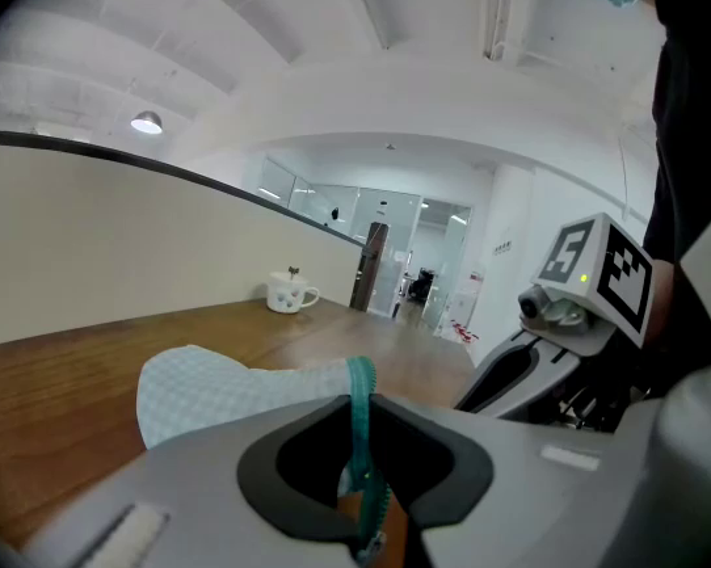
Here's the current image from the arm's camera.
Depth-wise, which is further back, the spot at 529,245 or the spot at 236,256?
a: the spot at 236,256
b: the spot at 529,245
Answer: b: the spot at 529,245
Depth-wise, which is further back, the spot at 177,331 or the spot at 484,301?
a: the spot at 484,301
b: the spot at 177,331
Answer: a: the spot at 484,301
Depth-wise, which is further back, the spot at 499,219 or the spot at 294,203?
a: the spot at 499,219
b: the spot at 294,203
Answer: b: the spot at 294,203
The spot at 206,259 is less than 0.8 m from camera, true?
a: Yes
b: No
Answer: a: Yes
